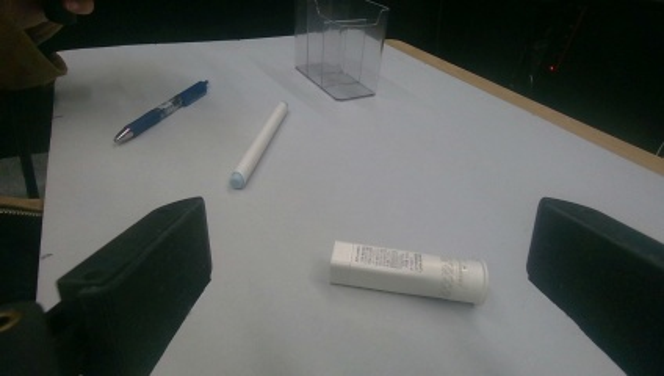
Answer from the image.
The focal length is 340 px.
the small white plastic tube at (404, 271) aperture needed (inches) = 1.0
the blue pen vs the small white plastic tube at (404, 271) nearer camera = small white plastic tube
